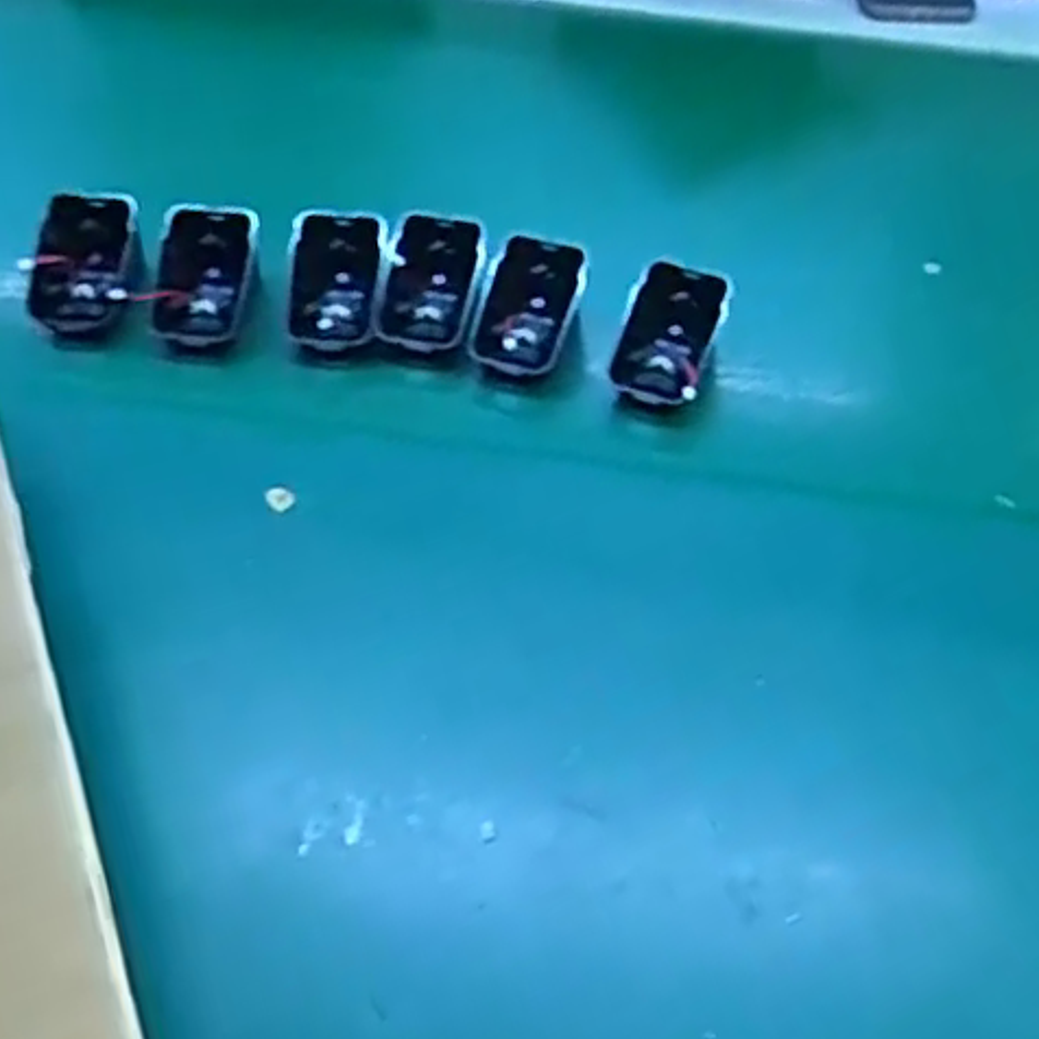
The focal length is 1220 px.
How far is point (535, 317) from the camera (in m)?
0.584
